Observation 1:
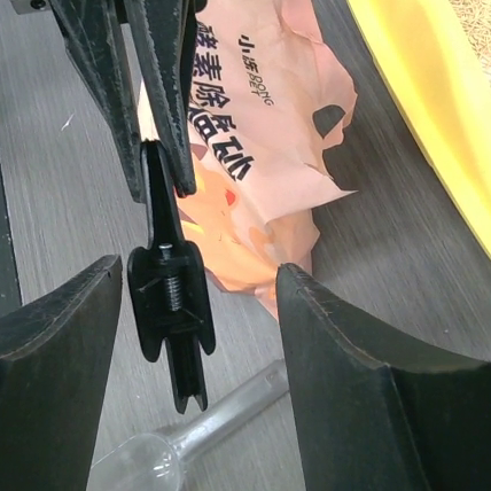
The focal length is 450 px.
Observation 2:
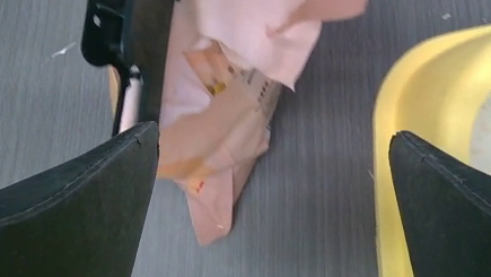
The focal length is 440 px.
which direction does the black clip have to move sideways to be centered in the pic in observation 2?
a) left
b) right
b)
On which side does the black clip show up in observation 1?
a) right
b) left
b)
